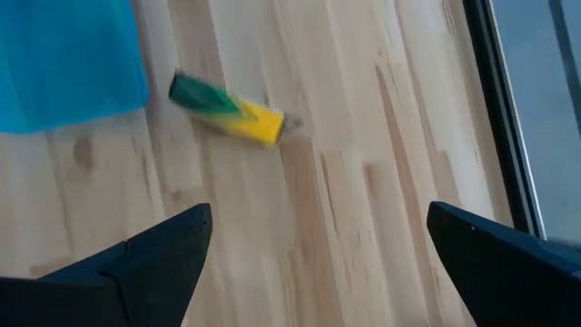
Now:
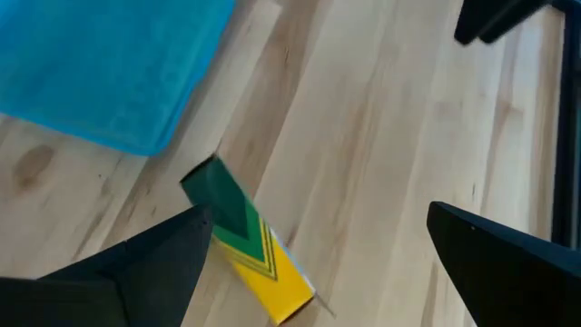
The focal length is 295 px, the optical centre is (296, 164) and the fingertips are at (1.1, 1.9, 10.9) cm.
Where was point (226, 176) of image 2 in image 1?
[196, 82]
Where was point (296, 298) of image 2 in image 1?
[274, 124]
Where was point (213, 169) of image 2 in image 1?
[182, 80]
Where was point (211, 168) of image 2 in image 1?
[180, 80]
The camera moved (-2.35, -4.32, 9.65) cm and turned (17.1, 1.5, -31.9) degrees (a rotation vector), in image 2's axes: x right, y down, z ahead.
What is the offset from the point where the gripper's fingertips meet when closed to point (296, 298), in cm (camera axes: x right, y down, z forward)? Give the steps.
Same point in image 1: (274, 124)
Lens distortion: small
With the camera's turn undone = (274, 124) rotated by (-17.1, -1.5, 31.9) degrees = (267, 200)
Shift in y = 200 − 298 = -98 px
Pixels from centre = 200 − 164 = 36 px
Depth = (focal length × move down − pixels from centre × move ahead) / shift = (295 × (-4.32) − 36 × 9.65) / (-98) = (-1274.4 − 347.4) / (-98) = -1621.8 / (-98) = 16.5 cm
Right of the camera = (x − centre x) × depth / focal length = (296 − 296) × 16.5 / 295 = 0.0 cm
Down from the camera = (y − centre y) × depth / focal length = (298 − 164) × 16.5 / 295 = 7.5 cm
Offset = (right, down, depth) − fingertips = (0.0, 7.5, 16.5) − (1.1, 1.9, 10.9) = (-1.1, 5.6, 5.6) cm
Is that point where the fingertips would close? no
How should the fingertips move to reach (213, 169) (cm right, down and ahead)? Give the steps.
Same point in image 1: (182, 80)
Lens distortion: small
With the camera's turn undone = (182, 80) rotated by (-17.1, -1.5, 31.9) degrees = (216, 119)
Shift in y = 119 − 169 = -50 px
Pixels from centre = 119 − 164 = -45 px
Depth = (focal length × move down − pixels from centre × move ahead) / shift = (295 × (-4.32) − (-45) × 9.65) / (-50) = (-1274.4 − (-434.25)) / (-50) = -840.15 / (-50) = 16.8 cm
Right of the camera = (x − centre x) × depth / focal length = (213 − 296) × 16.8 / 295 = -4.7 cm
Down from the camera = (y − centre y) × depth / focal length = (169 − 164) × 16.8 / 295 = 0.3 cm
Offset = (right, down, depth) − fingertips = (-4.7, 0.3, 16.8) − (1.1, 1.9, 10.9) = (-5.8, -1.6, 5.9) cm
Is that point where the fingertips would close? no
